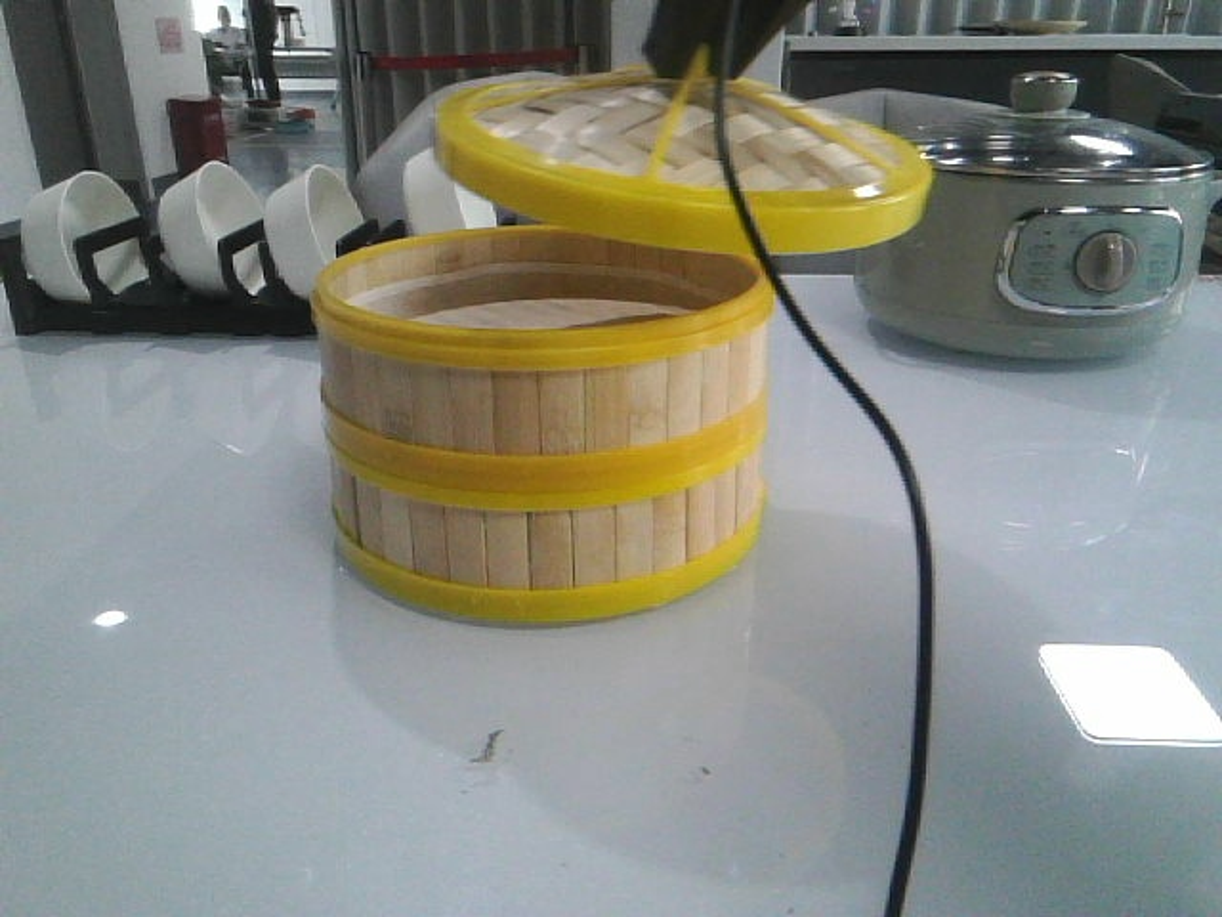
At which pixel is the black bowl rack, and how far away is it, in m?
(128, 293), 0.841 m
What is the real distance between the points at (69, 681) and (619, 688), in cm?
21.8
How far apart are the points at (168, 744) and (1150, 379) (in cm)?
66.7
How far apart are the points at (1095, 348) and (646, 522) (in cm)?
43.0
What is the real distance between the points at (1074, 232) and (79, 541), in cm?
62.5
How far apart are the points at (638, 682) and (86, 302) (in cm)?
62.7
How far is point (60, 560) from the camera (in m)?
0.456
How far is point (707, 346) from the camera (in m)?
0.382
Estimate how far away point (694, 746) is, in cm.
33.9
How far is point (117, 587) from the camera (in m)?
0.434
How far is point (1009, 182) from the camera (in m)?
0.637
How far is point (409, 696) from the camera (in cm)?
36.5
